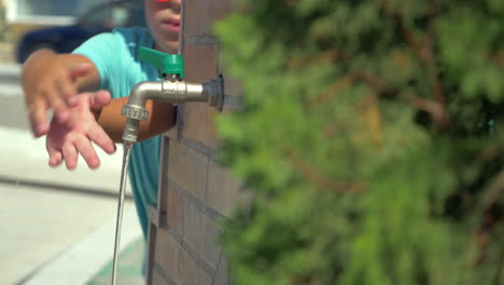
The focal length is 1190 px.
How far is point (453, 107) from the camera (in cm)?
89.5
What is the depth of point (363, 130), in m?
0.855
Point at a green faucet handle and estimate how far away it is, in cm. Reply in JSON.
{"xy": [163, 60], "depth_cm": 140.4}
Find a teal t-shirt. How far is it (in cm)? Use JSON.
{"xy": [119, 85], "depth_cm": 176.8}
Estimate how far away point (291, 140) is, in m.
0.841
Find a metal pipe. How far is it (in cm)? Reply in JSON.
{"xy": [166, 96], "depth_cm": 133.8}
